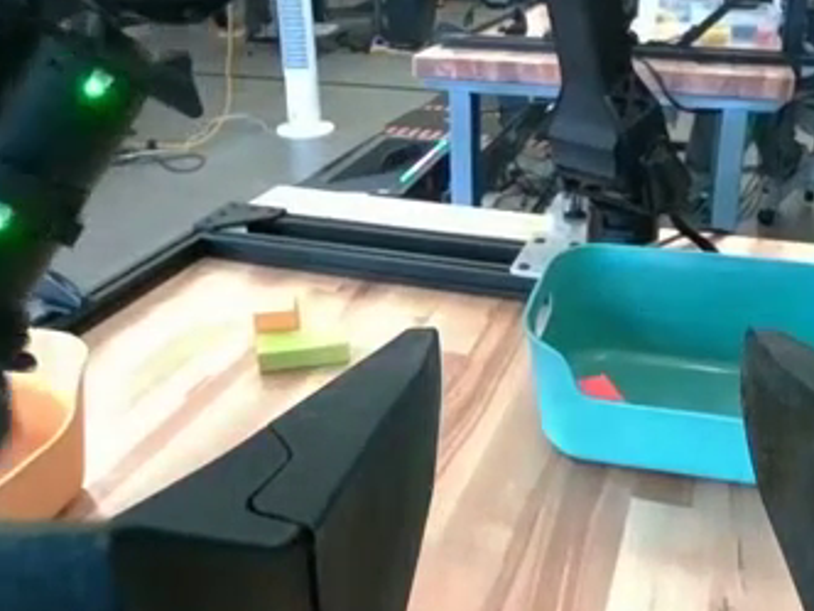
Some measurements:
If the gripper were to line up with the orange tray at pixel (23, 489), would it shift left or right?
Left!
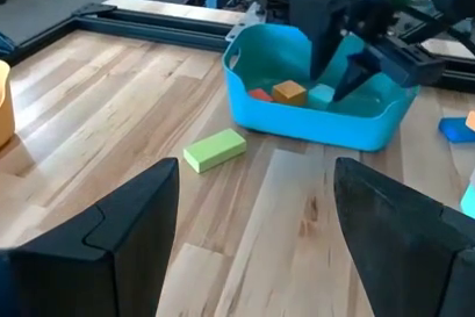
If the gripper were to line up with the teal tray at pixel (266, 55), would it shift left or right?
Right!
